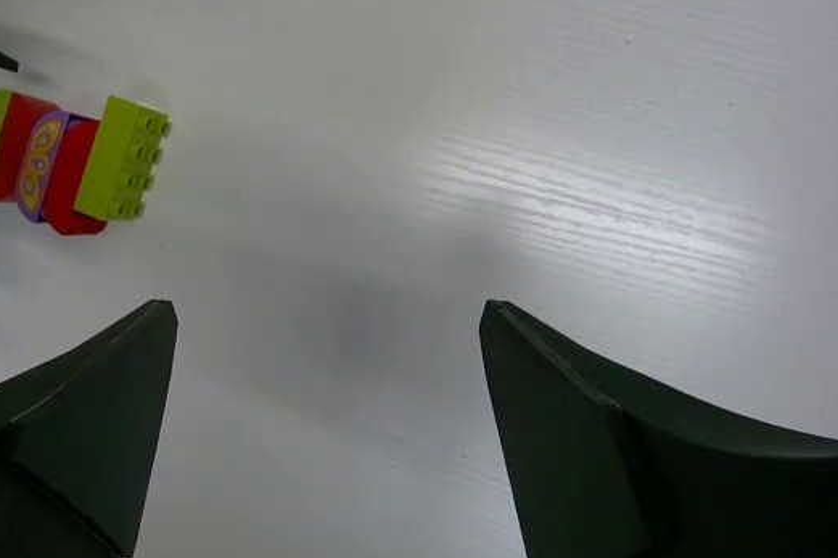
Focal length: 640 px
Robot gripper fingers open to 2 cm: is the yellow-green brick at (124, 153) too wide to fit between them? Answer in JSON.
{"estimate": true}
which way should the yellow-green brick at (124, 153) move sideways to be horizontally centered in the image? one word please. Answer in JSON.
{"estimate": "right"}
